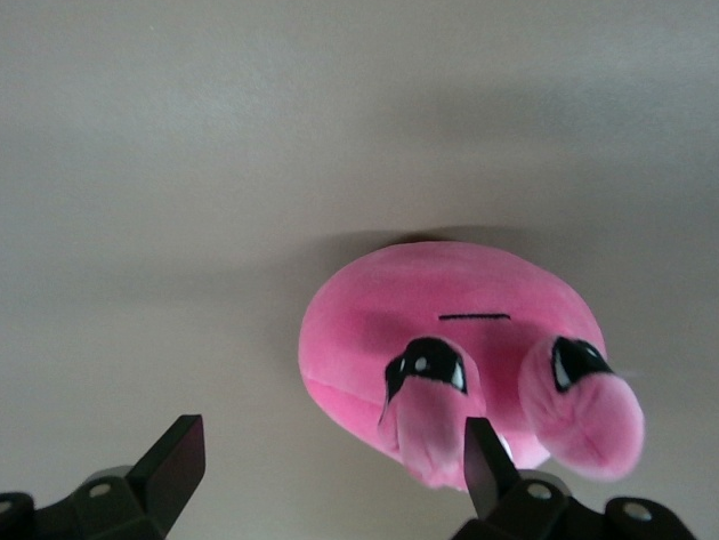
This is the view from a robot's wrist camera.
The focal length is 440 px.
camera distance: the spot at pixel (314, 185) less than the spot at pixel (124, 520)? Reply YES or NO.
NO
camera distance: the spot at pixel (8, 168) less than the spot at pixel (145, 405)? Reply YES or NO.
YES
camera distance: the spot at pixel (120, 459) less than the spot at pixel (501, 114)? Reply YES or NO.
NO
